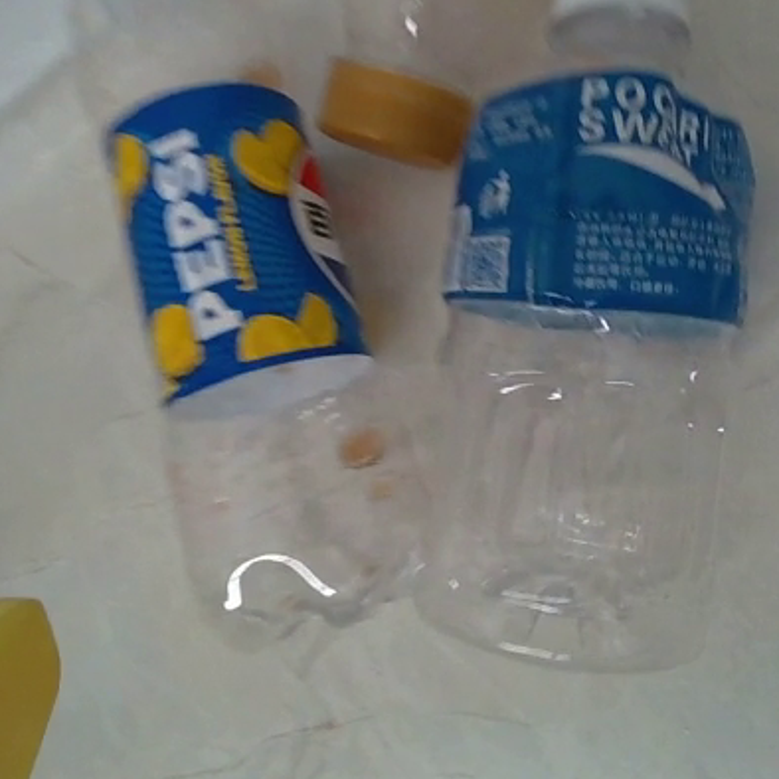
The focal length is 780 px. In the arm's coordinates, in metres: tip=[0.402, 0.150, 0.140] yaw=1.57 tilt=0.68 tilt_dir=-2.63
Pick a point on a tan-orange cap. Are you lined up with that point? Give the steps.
Tan-orange cap: at (394, 113)
Going straight down, the gripper lands at: (597, 527)
Gap right in the picture ≈ -0.039 m
Gap up in the picture ≈ 0.104 m
Picture right, in the arm's axes = (cos(yaw), sin(yaw)) = (cos(1.57), sin(1.57)) = (0.001, 1.000)
Picture up, in the arm's axes = (-sin(yaw), cos(yaw)) = (-1.000, 0.001)
Move = gap right × picture right + gap up × picture up = -0.039 × (0.001, 1.000) + 0.104 × (-1.000, 0.001) = (-0.104, -0.039) m
Goal = tip + move = (0.402, 0.150) + (-0.104, -0.039) = (0.298, 0.111) m
Length of the move = √((-0.104)² + (-0.039)²) = 0.111 m
Lined up (within 0.02 m)? 0.111 ≥ 0.02, so no
